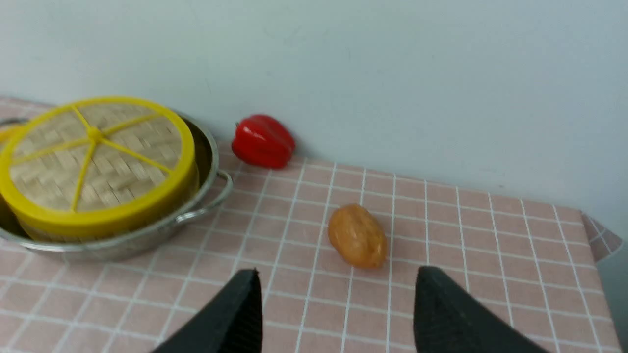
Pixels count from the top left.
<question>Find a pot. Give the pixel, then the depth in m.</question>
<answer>[208, 161], 0.589 m</answer>
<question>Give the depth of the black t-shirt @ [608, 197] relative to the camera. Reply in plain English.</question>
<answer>I don't see the black t-shirt anywhere in the frame.</answer>
